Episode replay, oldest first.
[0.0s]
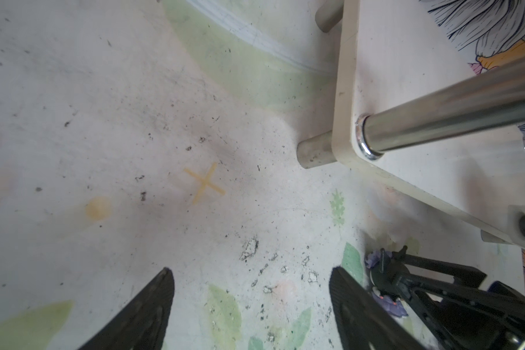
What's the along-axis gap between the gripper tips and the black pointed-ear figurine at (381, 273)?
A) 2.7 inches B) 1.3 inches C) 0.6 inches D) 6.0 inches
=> A
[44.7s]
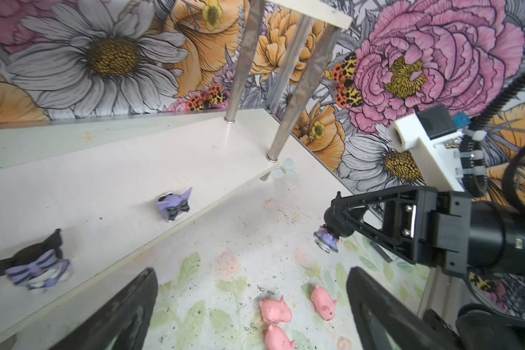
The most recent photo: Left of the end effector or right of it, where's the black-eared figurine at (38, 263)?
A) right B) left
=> B
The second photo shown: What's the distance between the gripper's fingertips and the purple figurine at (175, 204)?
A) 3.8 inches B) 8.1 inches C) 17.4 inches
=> B
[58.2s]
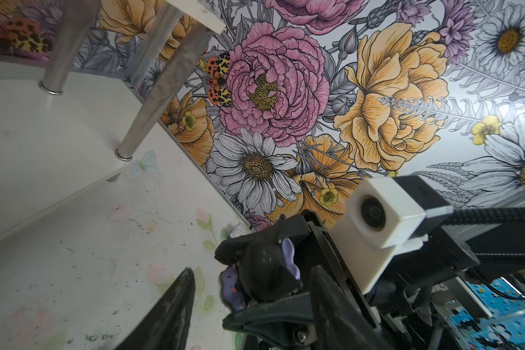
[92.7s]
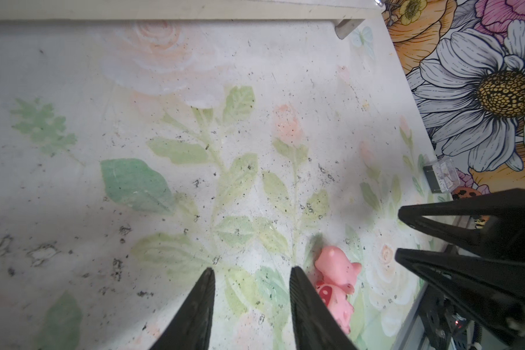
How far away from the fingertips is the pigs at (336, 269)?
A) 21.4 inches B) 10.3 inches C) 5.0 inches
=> C
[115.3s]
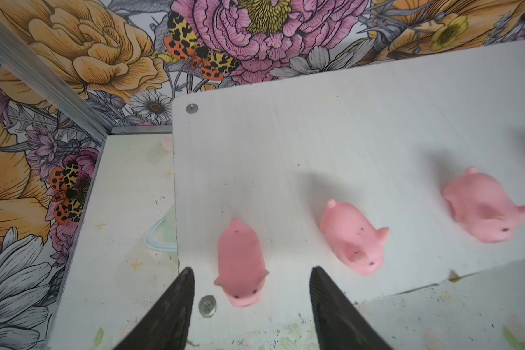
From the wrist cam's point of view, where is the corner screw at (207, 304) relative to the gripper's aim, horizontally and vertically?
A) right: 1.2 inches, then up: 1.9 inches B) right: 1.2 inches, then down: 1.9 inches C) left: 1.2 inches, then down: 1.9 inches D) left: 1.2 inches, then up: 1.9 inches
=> C
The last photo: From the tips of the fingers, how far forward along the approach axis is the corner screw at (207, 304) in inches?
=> 0.8 inches.
